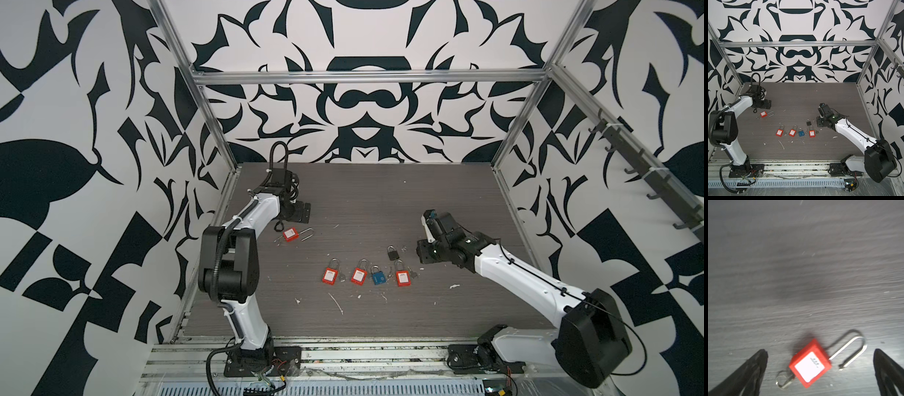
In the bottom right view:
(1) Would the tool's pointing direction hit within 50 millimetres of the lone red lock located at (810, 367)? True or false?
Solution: false
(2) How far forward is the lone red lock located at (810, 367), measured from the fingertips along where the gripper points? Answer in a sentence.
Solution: For the fingertips to be even with the lone red lock located at (810, 367), the arm must advance 0.029 metres.
